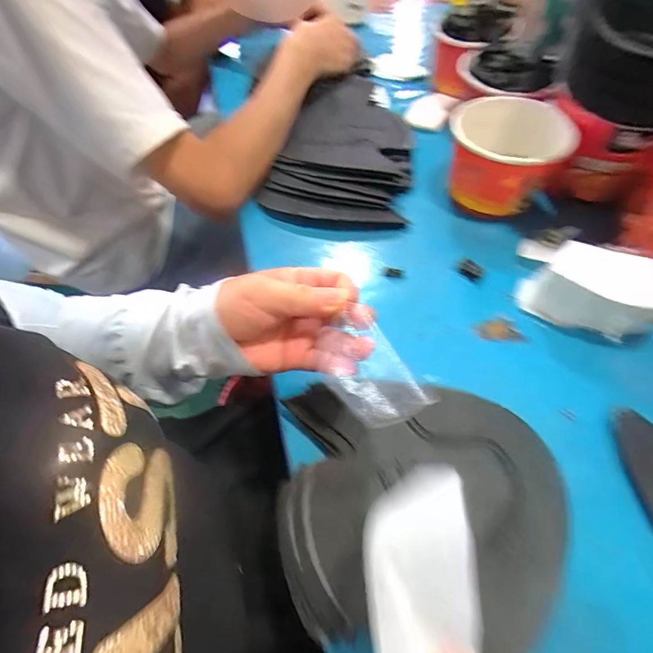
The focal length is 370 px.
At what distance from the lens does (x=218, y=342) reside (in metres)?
0.248

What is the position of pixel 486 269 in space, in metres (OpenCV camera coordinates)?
(0.168, -0.060, 0.388)

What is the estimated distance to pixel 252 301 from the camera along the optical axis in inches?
9.30

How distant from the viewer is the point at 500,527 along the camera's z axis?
0.245 metres

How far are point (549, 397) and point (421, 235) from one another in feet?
0.708

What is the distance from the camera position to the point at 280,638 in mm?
307

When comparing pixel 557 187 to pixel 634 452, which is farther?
pixel 557 187

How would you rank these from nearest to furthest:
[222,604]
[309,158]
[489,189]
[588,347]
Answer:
[222,604], [588,347], [489,189], [309,158]

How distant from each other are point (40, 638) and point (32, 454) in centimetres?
7.0

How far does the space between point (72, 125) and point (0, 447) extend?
13.86 inches

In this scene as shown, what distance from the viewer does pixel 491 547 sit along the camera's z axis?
0.781 ft

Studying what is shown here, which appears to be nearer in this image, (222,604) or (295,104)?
(222,604)

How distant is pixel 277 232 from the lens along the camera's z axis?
0.440 m

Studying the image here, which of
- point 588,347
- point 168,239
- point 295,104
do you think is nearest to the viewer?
point 588,347

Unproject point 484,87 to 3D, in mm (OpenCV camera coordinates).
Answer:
(187, -283, 437)

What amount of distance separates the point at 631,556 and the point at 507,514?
0.313 feet

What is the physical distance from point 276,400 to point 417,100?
528mm

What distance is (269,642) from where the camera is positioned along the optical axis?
299 millimetres

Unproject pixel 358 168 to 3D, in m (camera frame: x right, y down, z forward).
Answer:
(0.037, -0.183, 0.427)

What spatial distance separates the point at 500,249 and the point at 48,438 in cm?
41.5

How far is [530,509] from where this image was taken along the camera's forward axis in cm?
25.2

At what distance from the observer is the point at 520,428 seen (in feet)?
0.916
